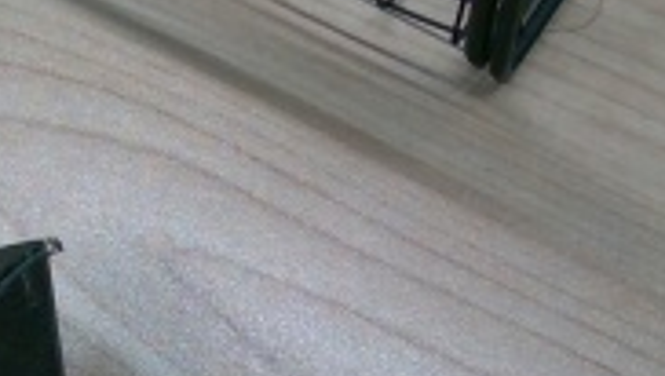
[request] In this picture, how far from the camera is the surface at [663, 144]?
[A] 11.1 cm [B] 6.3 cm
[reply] A
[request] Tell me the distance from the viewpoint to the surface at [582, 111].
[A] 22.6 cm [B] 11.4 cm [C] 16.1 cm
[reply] B
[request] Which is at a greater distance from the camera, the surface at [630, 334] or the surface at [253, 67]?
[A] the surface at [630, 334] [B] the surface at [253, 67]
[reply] B
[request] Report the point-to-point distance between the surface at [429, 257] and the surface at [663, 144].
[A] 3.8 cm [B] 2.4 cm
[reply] A
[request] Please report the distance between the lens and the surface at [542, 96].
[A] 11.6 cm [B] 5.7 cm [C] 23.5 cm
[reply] A
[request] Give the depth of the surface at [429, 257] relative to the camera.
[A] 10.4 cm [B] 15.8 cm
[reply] A
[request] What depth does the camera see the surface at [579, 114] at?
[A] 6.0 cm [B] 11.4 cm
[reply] B
